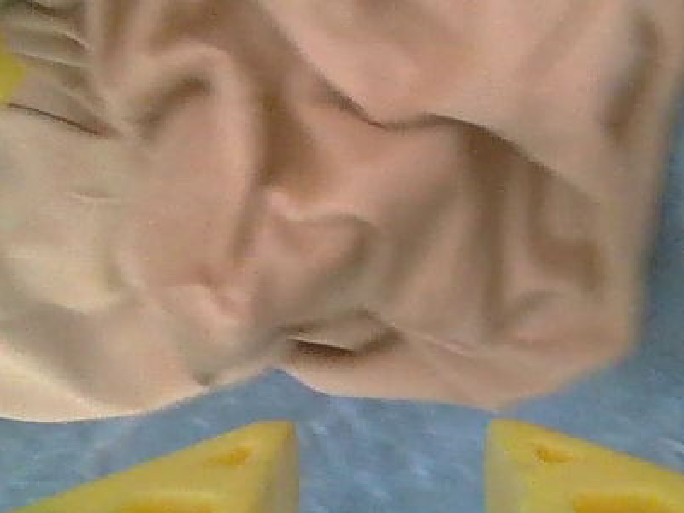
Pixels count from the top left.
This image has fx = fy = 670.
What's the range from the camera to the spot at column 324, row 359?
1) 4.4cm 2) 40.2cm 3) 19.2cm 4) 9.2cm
3

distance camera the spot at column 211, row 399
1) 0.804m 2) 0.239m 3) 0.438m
2

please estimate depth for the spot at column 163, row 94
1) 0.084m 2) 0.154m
2

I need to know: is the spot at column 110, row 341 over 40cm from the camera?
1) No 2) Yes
1

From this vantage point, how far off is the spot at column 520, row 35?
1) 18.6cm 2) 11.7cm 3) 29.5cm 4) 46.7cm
2

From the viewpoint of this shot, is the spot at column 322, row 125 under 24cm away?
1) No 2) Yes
2

